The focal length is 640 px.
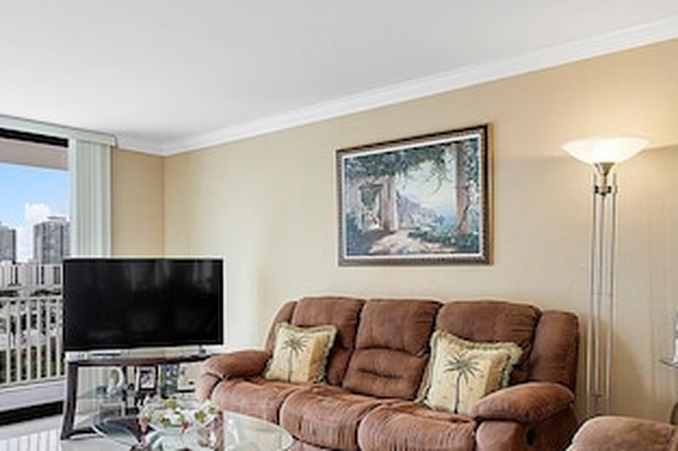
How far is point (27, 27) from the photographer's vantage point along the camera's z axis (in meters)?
3.14

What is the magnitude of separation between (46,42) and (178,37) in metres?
0.71

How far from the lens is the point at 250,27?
10.8ft

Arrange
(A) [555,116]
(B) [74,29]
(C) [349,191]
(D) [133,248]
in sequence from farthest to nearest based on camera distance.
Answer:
(D) [133,248] > (C) [349,191] > (A) [555,116] > (B) [74,29]

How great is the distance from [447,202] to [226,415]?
1974 mm

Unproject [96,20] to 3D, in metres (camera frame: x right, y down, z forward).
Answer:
(-1.19, -0.99, 3.10)

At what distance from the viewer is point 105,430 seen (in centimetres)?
424

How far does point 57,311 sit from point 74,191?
124 centimetres

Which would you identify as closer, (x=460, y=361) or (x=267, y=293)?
(x=460, y=361)

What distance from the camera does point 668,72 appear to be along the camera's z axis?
11.3 feet

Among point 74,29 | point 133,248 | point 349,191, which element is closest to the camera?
point 74,29

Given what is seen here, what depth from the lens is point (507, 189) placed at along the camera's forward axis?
393cm

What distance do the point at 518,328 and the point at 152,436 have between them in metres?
2.02

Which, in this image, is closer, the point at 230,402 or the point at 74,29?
the point at 74,29

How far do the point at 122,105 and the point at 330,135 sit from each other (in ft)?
5.06

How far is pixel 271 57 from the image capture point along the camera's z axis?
3.74 m

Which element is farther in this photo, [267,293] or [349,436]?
[267,293]

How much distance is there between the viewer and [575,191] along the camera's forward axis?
12.1 feet

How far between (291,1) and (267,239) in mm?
2463

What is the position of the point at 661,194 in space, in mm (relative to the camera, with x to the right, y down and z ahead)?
(1627, -145, 3419)

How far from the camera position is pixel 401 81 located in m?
4.27

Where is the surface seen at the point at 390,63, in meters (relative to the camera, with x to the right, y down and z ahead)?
(0.29, -0.95, 3.92)

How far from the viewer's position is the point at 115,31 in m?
3.25
